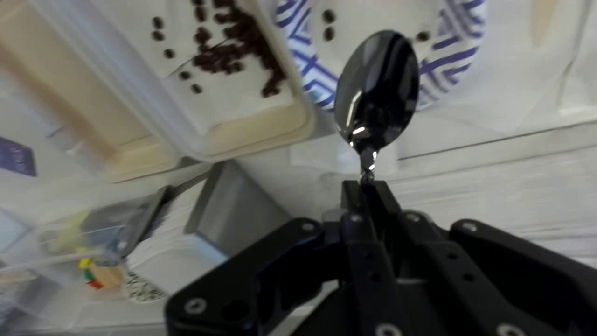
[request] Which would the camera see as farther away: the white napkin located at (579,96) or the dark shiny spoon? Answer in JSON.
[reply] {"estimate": "white napkin"}
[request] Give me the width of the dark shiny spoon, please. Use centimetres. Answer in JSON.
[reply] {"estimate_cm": 3.4}
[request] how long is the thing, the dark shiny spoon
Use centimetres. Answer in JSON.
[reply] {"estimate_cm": 4.9}
